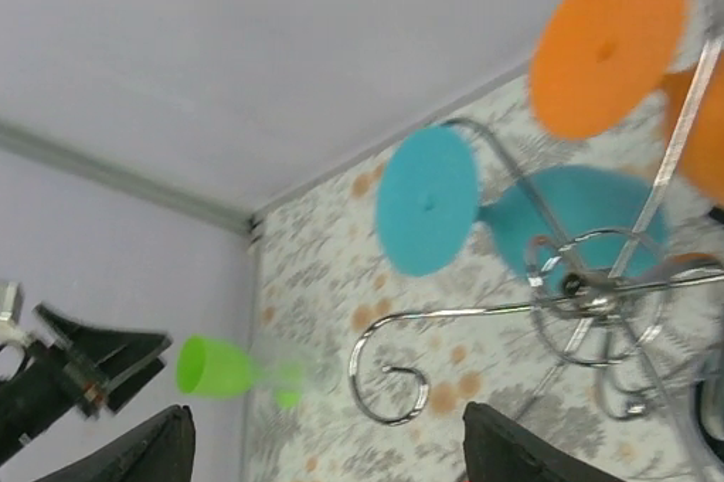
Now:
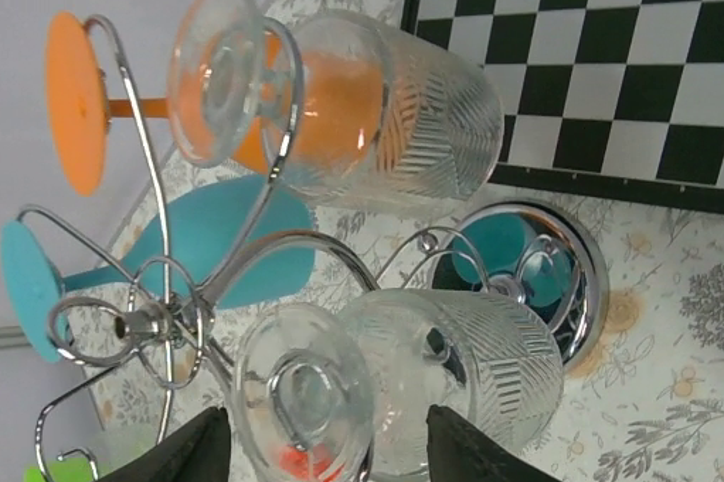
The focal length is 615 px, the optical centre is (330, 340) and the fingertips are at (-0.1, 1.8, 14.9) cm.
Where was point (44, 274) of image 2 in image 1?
[461, 192]
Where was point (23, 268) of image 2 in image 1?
[419, 174]
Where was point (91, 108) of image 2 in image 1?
[627, 56]
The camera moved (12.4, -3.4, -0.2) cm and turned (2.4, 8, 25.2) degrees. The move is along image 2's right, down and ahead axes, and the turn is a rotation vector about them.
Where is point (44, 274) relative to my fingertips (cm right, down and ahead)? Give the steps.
Same point in image 1: (461, 192)
Lens distortion: small
With the camera's turn undone = (461, 192) rotated by (-2.4, -8, -25.2) degrees = (307, 198)
Parallax in x = 307 - 44 = 263 px
Pixels from centre = 307 - 330 = -23 px
Depth = (focal length · move right - pixels from centre · move ahead) / parallax = (615 · 12.4 - (-23) · (-0.2)) / 263 = (7626 - 4.6) / 263 = 7621.4 / 263 = 29.0 cm
Right of the camera = (x - centre x) · depth / focal length = (44 - 330) · 29.0 / 615 = -13.5 cm
Down from the camera = (y - centre y) · depth / focal length = (274 - 340) · 29.0 / 615 = -3.1 cm
Offset = (right, down, depth) - fingertips = (-13.5, -3.1, 29.0) - (-0.1, 1.8, 14.9) = (-13.4, -4.9, 14.1) cm
Between the fingers? no
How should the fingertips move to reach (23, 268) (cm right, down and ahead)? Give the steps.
Same point in image 1: (419, 174)
Lens distortion: small
With the camera's turn undone = (419, 174) rotated by (-2.4, -8, -25.2) degrees = (262, 198)
Parallax in x = 262 - 23 = 239 px
Pixels from centre = 262 - 330 = -68 px
Depth = (focal length · move right - pixels from centre · move ahead) / parallax = (615 · 12.4 - (-68) · (-0.2)) / 239 = (7626 - 13.6) / 239 = 7612.4 / 239 = 31.9 cm
Right of the camera ≈ -16.1 cm
Down from the camera ≈ -3.7 cm
Offset = (right, down, depth) - fingertips = (-16.1, -3.7, 31.9) - (-0.1, 1.8, 14.9) = (-16.0, -5.5, 17.0) cm
Between the fingers? no
